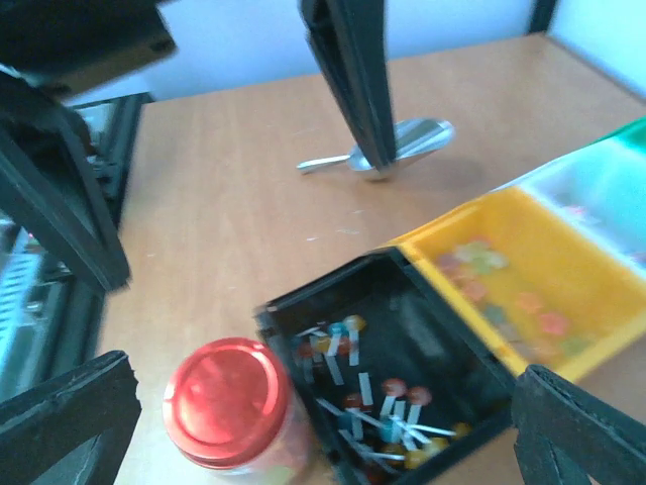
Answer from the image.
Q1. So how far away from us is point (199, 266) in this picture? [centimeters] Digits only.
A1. 41.6

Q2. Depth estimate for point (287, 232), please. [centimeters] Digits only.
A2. 43.4

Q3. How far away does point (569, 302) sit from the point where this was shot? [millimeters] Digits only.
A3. 321

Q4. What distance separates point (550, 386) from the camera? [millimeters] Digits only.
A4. 79

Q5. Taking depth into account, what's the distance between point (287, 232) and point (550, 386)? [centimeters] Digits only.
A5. 36.8

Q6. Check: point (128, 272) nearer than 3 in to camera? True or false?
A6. False

